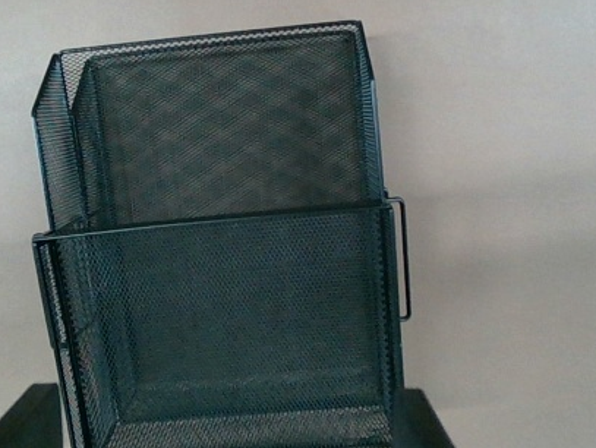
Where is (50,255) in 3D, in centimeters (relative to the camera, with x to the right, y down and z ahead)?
(-17.6, 2.2, 39.4)

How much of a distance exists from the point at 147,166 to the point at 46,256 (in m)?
0.16

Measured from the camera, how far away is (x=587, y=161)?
1.764 feet

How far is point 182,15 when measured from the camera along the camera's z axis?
503 mm

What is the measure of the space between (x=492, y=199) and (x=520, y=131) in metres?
0.07

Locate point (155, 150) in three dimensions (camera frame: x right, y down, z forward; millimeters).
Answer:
(-133, -70, 523)

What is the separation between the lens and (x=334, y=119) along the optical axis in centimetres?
52.1

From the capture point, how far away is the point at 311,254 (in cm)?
54.2

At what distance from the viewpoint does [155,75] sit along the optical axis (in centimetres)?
50.9

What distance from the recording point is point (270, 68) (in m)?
0.51

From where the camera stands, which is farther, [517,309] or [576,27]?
[517,309]

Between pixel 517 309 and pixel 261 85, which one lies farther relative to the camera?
pixel 517 309

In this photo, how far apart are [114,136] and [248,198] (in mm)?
137

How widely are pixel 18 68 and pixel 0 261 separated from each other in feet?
0.62

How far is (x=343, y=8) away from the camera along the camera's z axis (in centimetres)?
50.5

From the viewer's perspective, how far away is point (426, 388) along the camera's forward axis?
579mm

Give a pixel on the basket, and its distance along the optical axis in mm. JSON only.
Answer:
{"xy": [221, 268], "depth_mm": 543}
